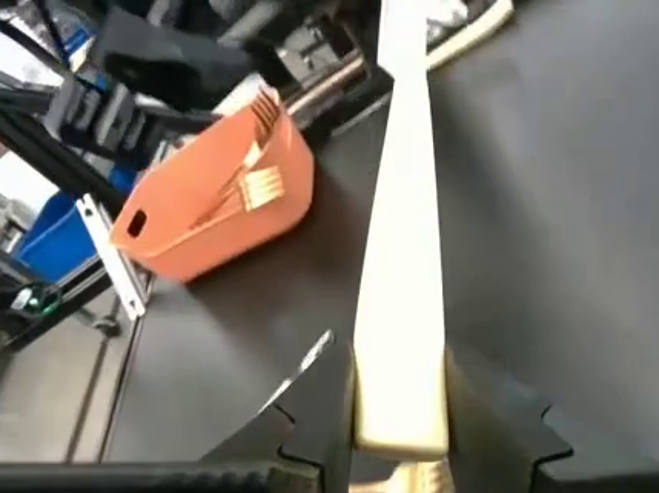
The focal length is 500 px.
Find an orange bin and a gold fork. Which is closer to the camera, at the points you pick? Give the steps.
Orange bin: at (226, 194), depth: about 55.3 cm
Gold fork: at (417, 489), depth: about 23.9 cm
Compare the depths: 23.9 < 55.3
Closer: gold fork
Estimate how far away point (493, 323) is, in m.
0.276
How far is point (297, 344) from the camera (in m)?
0.363
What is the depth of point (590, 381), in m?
0.226
